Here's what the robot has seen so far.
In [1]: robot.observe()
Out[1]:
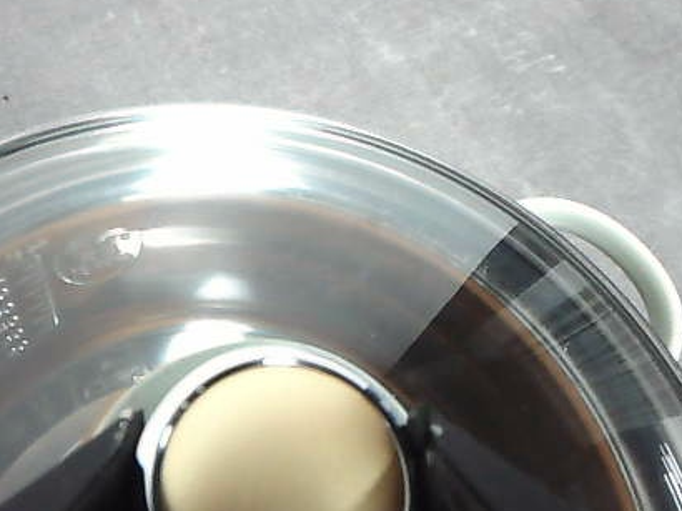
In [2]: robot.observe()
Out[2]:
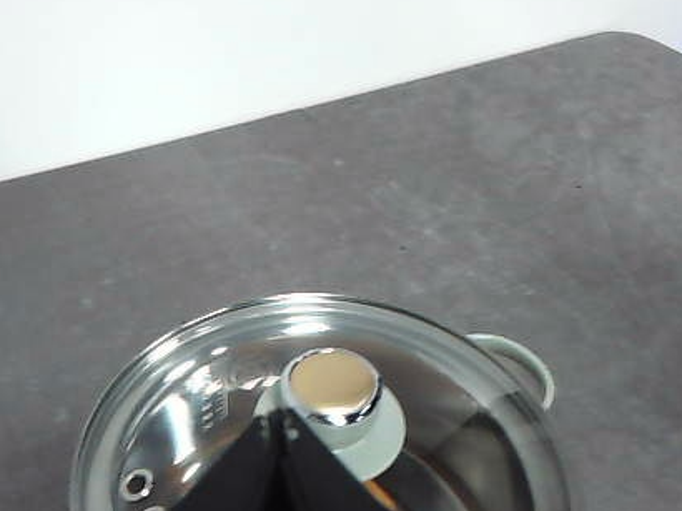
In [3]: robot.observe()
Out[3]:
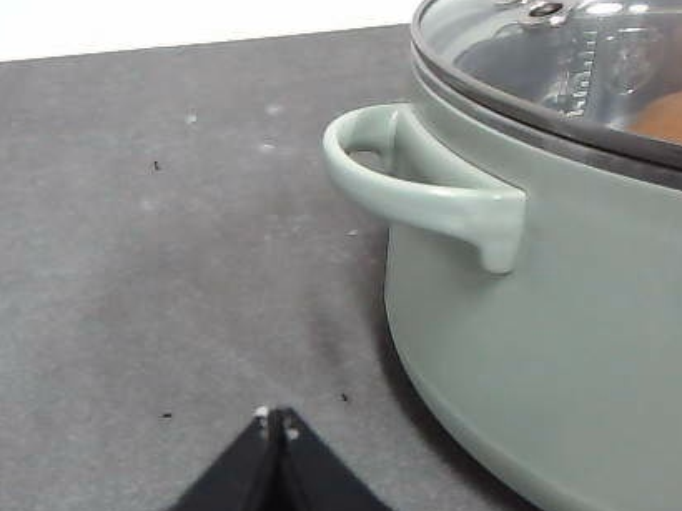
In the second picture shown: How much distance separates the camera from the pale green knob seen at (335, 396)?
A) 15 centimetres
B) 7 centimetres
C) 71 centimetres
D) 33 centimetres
D) 33 centimetres
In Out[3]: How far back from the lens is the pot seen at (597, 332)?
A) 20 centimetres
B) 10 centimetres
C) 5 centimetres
A) 20 centimetres
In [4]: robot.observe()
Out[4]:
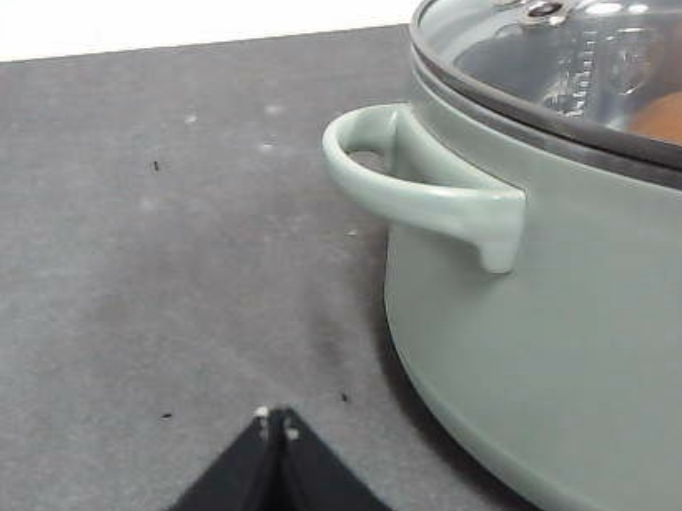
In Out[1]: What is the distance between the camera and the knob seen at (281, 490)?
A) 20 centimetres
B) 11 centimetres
B) 11 centimetres
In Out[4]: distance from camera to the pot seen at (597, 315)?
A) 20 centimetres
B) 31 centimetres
A) 20 centimetres
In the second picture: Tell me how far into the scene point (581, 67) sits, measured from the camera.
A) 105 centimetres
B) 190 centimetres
A) 105 centimetres
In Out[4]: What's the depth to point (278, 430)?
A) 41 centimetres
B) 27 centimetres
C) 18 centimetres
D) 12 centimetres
D) 12 centimetres
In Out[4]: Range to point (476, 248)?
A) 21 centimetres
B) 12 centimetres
A) 21 centimetres
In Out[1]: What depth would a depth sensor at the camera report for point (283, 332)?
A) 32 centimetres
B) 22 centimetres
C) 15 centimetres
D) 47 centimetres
B) 22 centimetres
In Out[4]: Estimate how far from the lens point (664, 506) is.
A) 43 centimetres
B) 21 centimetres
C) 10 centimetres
B) 21 centimetres
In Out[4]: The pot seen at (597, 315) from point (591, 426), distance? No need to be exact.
4 centimetres
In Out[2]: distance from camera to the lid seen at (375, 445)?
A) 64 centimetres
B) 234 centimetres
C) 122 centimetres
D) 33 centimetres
D) 33 centimetres
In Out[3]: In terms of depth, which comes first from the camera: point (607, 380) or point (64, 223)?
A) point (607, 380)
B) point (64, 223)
A) point (607, 380)
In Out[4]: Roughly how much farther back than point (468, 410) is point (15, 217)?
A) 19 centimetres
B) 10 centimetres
A) 19 centimetres
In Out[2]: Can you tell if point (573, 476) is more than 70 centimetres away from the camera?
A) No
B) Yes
A) No
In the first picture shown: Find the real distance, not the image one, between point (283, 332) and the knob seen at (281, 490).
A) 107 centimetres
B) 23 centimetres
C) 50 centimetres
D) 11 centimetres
D) 11 centimetres
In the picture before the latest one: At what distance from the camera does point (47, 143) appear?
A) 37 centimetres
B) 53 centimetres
B) 53 centimetres
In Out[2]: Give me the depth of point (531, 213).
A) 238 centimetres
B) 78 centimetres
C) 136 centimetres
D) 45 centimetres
B) 78 centimetres
